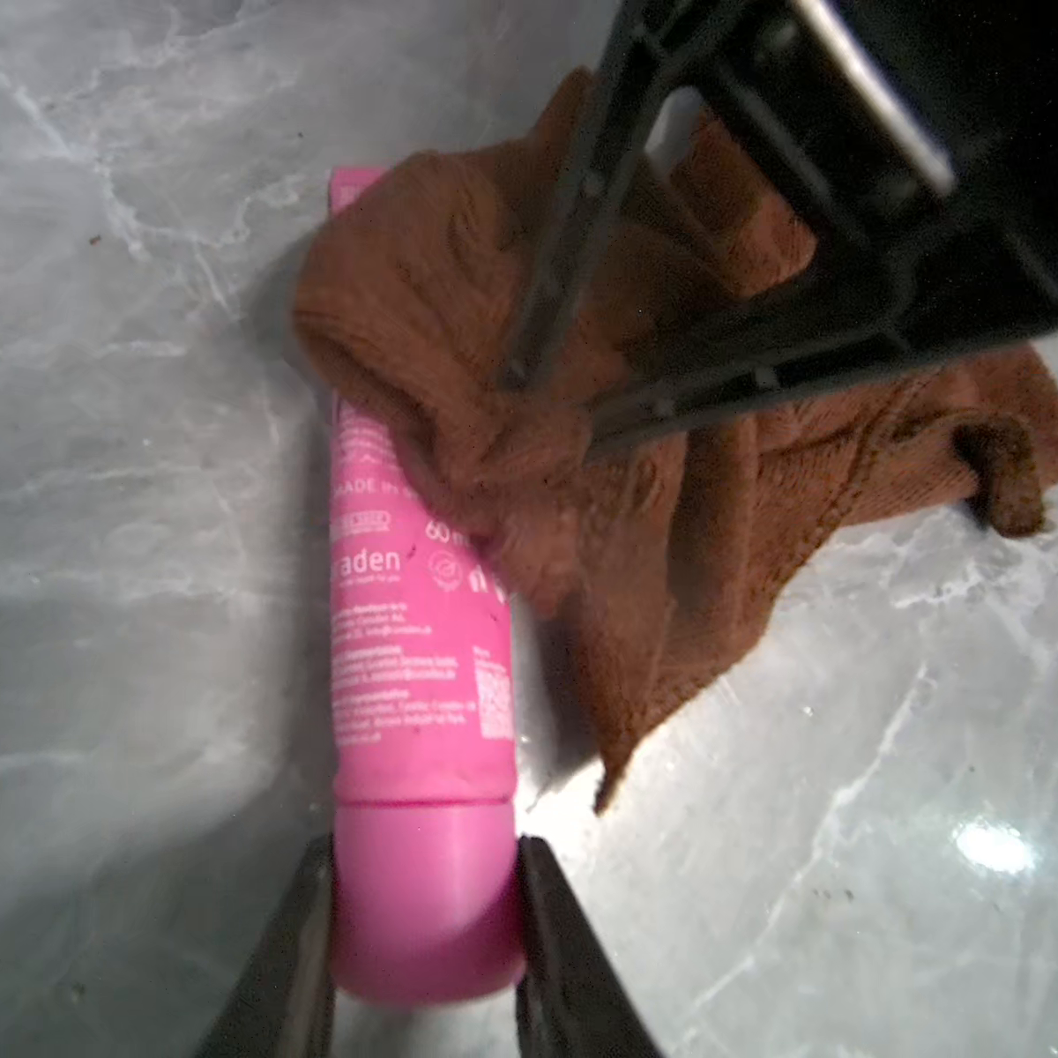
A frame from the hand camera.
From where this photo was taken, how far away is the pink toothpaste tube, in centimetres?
9.2 cm

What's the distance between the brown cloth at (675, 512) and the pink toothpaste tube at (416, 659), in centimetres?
5.8 cm

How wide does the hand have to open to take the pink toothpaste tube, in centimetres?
2.9 cm

